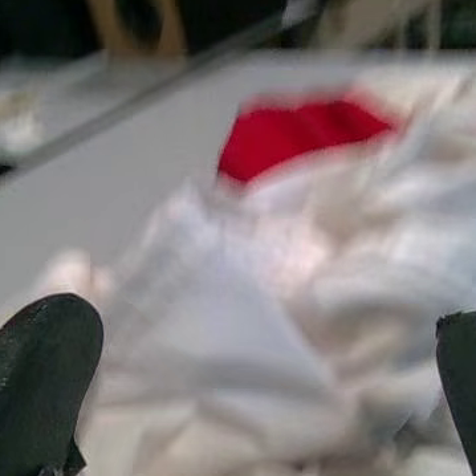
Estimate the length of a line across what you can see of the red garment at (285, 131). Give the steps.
True size ≈ 7.6 cm
Opposite edges: (221, 155), (366, 103)
Apparent size = √((366 − 221)² + (155 − 103)²) = 154 px
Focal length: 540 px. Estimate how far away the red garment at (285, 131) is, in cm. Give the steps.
Distance = focal length × true size ÷ apparent size = 540 × 7.6 ÷ 154 = 26.6 cm
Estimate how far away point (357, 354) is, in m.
0.12
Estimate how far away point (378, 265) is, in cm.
12.2
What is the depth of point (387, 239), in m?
0.13
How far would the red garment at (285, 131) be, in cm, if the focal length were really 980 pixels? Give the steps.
Distance = focal length × true size ÷ apparent size = 980 × 7.6 ÷ 154 = 48.4 cm
